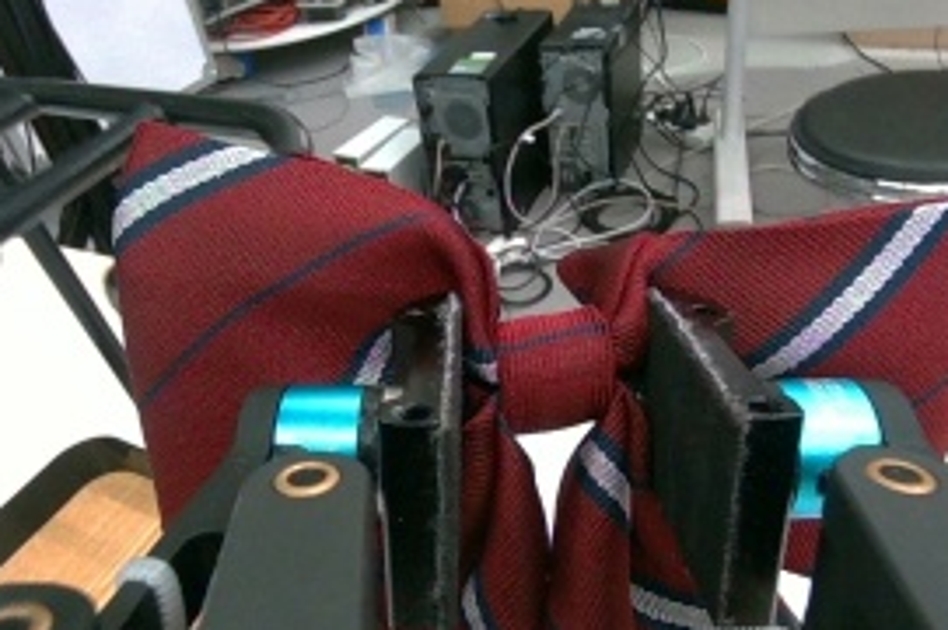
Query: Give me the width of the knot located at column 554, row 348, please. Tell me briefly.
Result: The knot located at column 554, row 348 has a width of 0.014 m.
